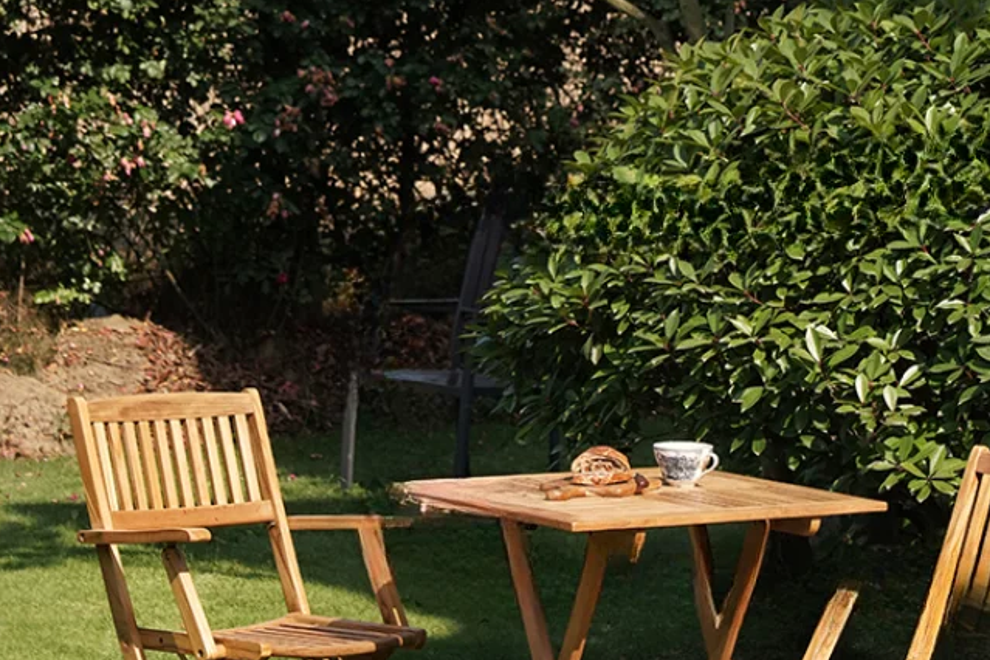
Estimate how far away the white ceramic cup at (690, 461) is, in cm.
995.6
